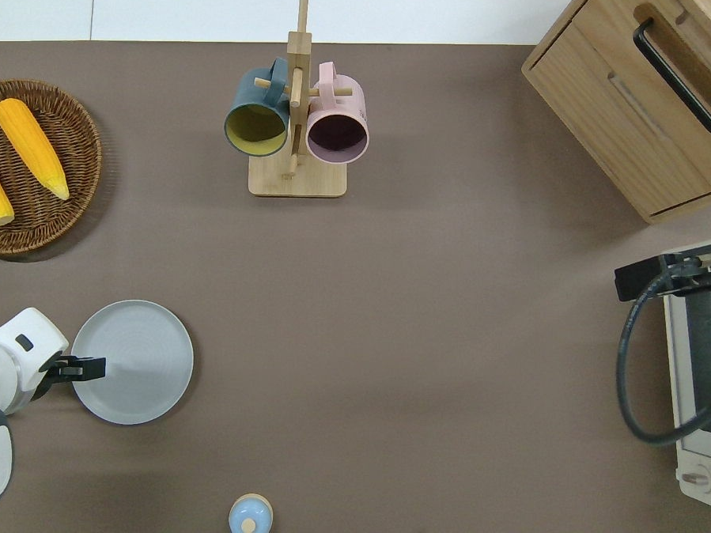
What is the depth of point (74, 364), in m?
0.750
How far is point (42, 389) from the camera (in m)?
0.675
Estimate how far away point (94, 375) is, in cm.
73.9
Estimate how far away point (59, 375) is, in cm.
71.5
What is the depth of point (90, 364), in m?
0.728
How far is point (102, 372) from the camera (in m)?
0.761
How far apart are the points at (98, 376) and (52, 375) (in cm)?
6.7
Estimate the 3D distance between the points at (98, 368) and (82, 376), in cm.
4.6
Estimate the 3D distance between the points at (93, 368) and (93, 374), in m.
0.007
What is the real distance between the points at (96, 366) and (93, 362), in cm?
2.5
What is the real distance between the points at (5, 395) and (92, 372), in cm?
15.3
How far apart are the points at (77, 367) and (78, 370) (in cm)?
0.4
